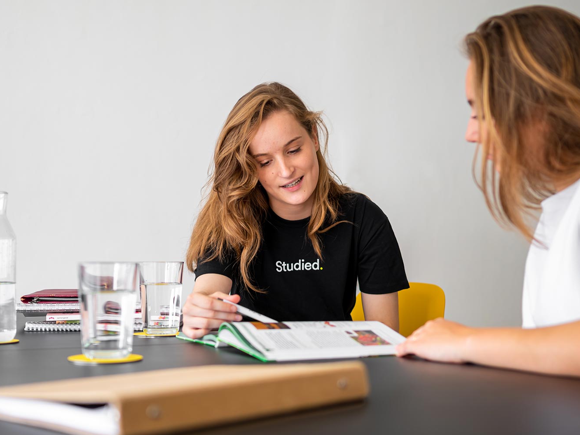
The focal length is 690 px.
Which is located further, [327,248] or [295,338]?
[327,248]

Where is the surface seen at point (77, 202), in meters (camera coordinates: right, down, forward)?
(-0.97, -0.07, 3.14)

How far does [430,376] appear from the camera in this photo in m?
0.87

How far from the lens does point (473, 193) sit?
12.4 ft

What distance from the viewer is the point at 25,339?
1.29 m

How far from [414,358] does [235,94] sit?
257 centimetres

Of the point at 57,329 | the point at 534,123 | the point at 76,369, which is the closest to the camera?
the point at 76,369

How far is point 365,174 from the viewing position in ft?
11.8

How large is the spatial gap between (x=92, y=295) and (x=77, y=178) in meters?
2.31

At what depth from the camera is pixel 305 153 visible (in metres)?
1.99

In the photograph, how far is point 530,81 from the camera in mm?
1118

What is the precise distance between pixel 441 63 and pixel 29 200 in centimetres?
221

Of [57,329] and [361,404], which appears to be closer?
[361,404]

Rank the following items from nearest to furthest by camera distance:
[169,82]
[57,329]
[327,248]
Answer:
[57,329], [327,248], [169,82]

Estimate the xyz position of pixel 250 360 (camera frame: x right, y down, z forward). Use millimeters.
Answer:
(-61, 222, 1067)

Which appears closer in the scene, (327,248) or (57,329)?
(57,329)

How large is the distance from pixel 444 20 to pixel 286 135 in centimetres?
214

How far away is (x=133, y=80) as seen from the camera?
10.7 ft

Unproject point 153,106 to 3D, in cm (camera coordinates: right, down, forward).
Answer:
(-65, -53, 329)

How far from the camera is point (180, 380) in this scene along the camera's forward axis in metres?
0.62

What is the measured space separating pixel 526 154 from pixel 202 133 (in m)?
2.38

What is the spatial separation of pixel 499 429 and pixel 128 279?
1.89ft

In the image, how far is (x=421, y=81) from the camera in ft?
12.2
